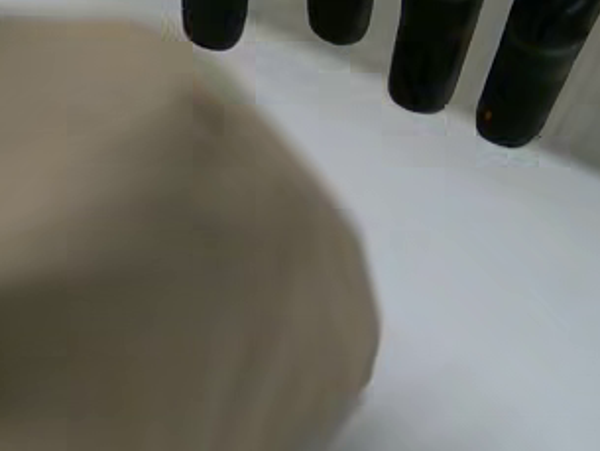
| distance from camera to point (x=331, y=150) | 71.3 centimetres. |
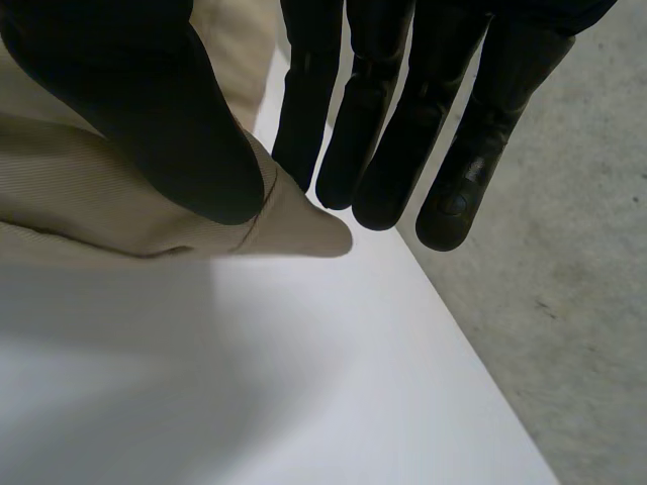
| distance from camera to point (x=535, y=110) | 52.1 centimetres. |
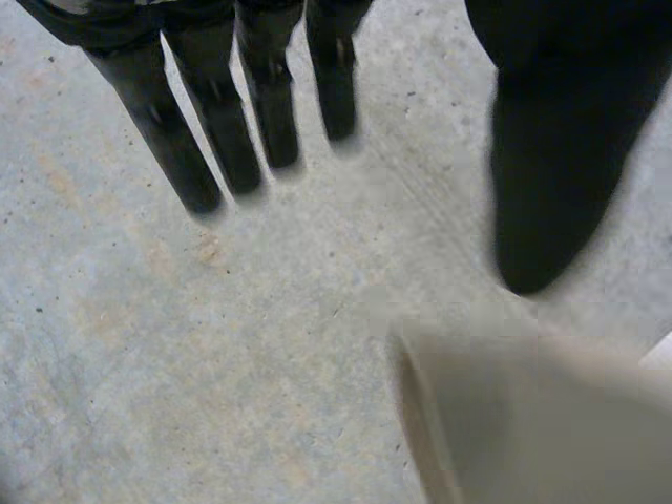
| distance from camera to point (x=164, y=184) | 50.1 centimetres. |
